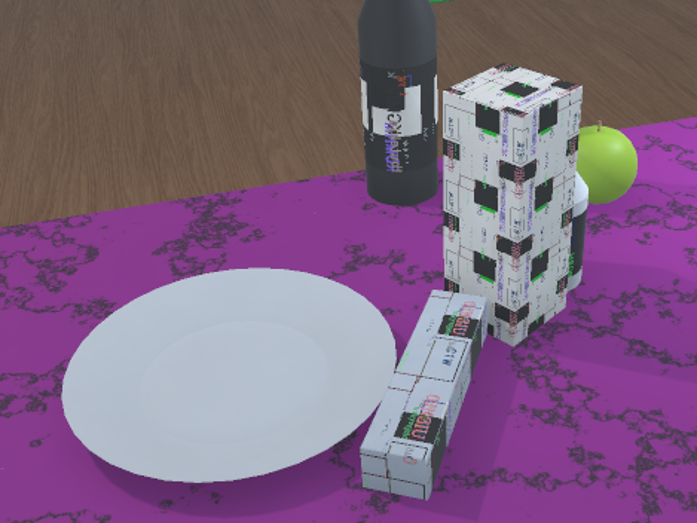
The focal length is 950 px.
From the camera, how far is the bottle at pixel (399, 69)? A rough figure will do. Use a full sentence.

The z-distance from the camera to the bottle at pixel (399, 69) is 0.89 meters.

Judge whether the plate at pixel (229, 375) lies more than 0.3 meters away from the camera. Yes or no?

Yes

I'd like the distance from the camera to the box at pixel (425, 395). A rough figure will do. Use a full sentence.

Looking through the camera, the box at pixel (425, 395) is about 0.67 meters away.

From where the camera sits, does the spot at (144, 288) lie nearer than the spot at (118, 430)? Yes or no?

No

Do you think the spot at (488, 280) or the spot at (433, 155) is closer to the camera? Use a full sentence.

From the camera's viewpoint, the closer of the spot at (488, 280) and the spot at (433, 155) is the spot at (488, 280).

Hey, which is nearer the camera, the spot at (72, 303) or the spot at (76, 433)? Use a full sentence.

Of the two, the spot at (72, 303) and the spot at (76, 433), the one nearest the camera is the spot at (76, 433).

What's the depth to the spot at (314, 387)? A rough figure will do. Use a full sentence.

The range from the camera to the spot at (314, 387) is 0.74 meters.

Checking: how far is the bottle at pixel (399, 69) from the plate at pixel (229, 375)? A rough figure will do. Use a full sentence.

In the real scene, the bottle at pixel (399, 69) and the plate at pixel (229, 375) are separated by 0.34 meters, point to point.

